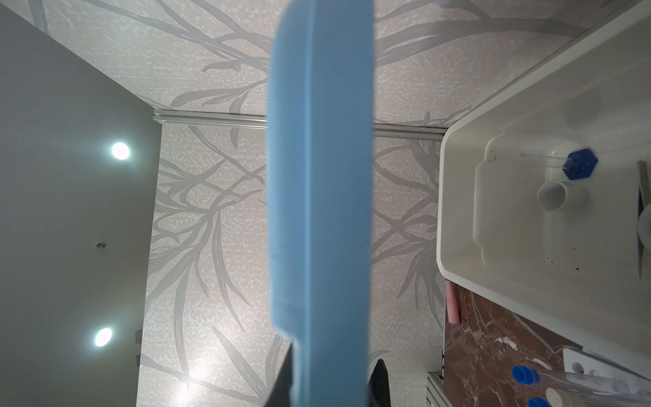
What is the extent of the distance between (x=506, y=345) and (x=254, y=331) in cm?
66.2

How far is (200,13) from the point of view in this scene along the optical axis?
0.39 metres

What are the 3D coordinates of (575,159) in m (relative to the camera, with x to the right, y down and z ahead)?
(0.386, -0.063, 0.341)

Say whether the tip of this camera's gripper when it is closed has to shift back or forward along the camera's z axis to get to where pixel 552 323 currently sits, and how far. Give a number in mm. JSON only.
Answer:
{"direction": "forward", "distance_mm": 110}

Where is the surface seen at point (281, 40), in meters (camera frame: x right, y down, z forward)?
(-0.010, -0.043, 0.063)

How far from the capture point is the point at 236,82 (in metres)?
0.58

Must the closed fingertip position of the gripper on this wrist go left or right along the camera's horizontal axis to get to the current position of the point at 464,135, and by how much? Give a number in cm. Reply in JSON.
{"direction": "right", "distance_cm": 24.6}

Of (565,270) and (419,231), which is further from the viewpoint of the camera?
(419,231)

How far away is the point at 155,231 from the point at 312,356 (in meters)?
0.88

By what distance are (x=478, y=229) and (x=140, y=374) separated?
1.03 metres

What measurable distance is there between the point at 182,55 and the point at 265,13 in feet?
0.76

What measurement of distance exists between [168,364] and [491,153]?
102.7cm

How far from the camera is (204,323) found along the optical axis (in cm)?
74.8

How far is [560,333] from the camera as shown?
7.78 inches

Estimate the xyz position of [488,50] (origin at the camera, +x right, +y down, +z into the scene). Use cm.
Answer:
(31.5, -26.7, 42.1)

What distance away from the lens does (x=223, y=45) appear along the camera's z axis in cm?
45.5

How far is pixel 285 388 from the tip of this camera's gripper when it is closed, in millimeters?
33

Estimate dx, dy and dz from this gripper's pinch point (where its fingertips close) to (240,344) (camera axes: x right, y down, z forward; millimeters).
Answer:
(-248, 375, 651)

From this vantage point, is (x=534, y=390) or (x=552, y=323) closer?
(x=552, y=323)

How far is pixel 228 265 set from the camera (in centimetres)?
75.6

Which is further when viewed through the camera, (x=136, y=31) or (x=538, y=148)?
(x=136, y=31)

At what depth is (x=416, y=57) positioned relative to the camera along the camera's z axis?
45.3 centimetres

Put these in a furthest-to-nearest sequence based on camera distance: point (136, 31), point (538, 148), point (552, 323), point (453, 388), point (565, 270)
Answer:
1. point (453, 388)
2. point (136, 31)
3. point (538, 148)
4. point (565, 270)
5. point (552, 323)

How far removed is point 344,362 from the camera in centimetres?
5.7

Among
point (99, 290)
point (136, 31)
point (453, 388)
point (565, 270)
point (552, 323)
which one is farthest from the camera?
point (99, 290)

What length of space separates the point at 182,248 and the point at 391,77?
0.77 metres

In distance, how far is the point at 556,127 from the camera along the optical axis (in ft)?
1.04
